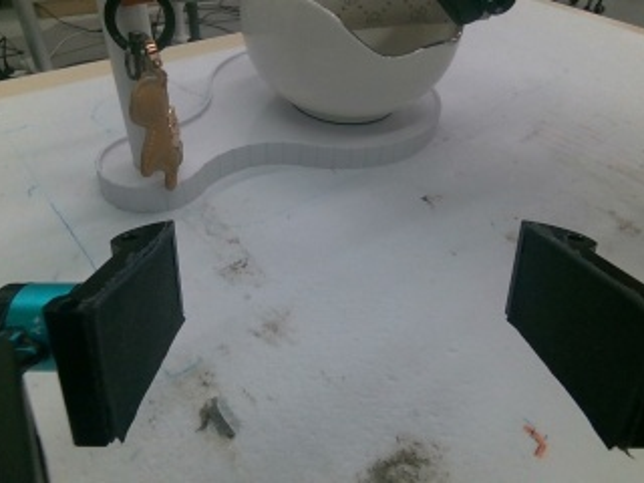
Operator: Okay, the spot at x=210, y=288 versus the spot at x=634, y=377: which one's closer to the camera?
Robot: the spot at x=634, y=377
Operator: Give the depth of the spot at x=447, y=399 relative to the camera. Measure in cm. A rough figure will do.
Robot: 17 cm
Operator: Does the camera see the spot at x=218, y=105 at a greater distance than the spot at x=634, y=417?
Robot: yes
Operator: So which is further, the spot at x=548, y=405 or the spot at x=435, y=252?
Robot: the spot at x=435, y=252
Operator: Taking depth into account, what's the distance between the spot at x=210, y=288 and the spot at x=634, y=417 (cm)? A rough figure will do.
Robot: 16 cm
